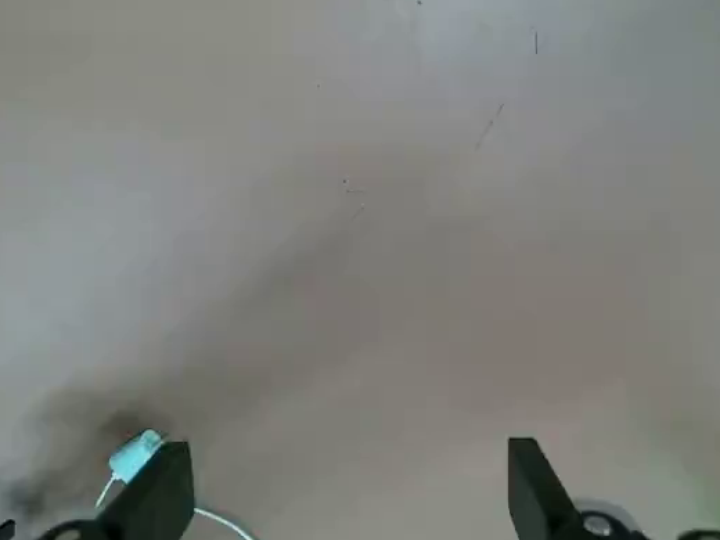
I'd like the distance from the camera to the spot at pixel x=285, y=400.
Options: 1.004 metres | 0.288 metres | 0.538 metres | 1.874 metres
0.538 metres
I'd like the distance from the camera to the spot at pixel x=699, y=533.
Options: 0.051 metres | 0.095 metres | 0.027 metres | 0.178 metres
0.095 metres
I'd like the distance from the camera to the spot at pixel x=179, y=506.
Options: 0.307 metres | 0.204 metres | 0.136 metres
0.136 metres
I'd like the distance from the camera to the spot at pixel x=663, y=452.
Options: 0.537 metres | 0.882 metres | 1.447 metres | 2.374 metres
0.537 metres
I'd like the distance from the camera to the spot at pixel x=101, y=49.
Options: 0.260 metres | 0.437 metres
0.437 metres
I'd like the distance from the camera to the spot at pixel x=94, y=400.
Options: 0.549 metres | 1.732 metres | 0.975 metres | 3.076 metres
0.549 metres
